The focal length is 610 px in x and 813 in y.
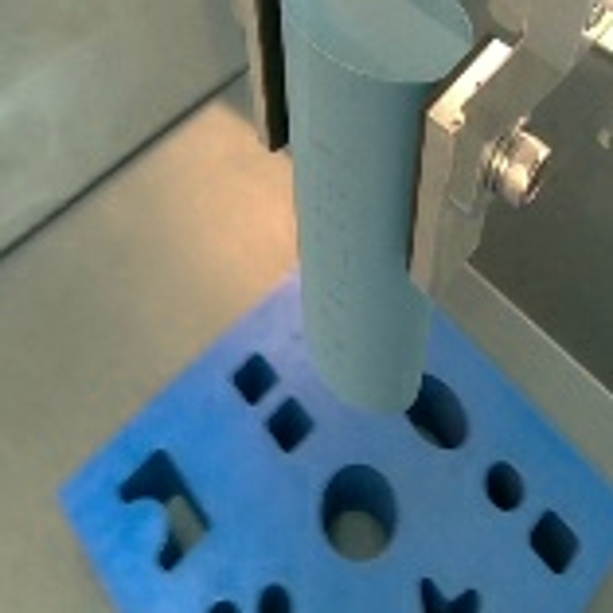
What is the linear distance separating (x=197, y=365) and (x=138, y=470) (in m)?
0.059

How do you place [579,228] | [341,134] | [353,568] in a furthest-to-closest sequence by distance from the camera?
[579,228]
[353,568]
[341,134]

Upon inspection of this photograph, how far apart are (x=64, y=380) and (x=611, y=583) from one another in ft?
1.225

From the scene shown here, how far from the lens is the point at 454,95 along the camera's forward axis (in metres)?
0.108

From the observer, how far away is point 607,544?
321mm

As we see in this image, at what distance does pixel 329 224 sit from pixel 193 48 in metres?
0.475

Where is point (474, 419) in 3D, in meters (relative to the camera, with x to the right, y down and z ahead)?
(0.100, 0.050, 0.358)

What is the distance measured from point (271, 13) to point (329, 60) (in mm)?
27

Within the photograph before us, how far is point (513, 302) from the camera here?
0.456m

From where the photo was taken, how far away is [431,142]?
0.363 ft

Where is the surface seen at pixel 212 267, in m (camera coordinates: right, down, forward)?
(-0.073, -0.023, 0.480)

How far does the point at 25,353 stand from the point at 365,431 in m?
0.257

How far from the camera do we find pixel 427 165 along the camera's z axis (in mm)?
115

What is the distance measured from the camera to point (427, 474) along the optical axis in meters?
0.343

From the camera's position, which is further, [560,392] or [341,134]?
[560,392]

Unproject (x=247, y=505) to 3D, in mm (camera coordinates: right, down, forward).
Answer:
(-32, 82, 337)

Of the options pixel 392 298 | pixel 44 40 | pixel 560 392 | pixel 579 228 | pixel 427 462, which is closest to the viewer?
pixel 392 298

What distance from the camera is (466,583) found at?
0.313 m

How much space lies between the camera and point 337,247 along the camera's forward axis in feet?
0.466

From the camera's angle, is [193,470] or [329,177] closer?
[329,177]

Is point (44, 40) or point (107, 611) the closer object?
point (107, 611)

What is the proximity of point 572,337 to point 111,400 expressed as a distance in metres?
0.327

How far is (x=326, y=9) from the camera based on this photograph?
0.123m
